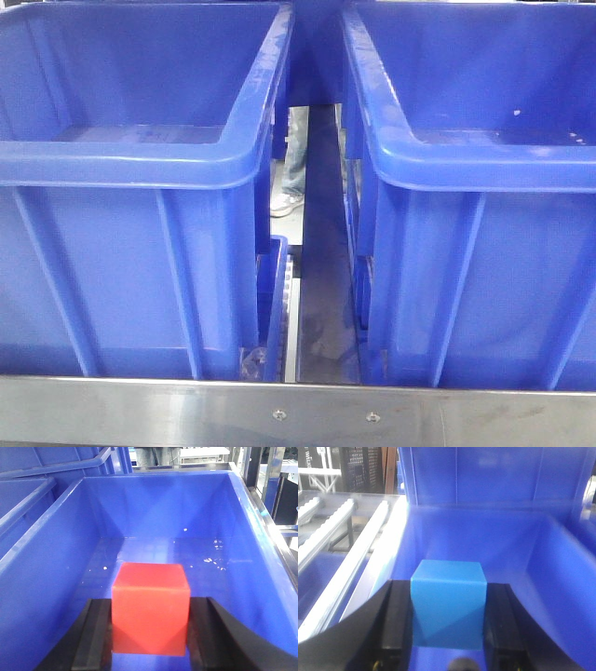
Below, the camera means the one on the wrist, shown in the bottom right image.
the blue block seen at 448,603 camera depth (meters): 0.106
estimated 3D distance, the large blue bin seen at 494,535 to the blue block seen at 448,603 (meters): 0.496
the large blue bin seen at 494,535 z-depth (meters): 0.580
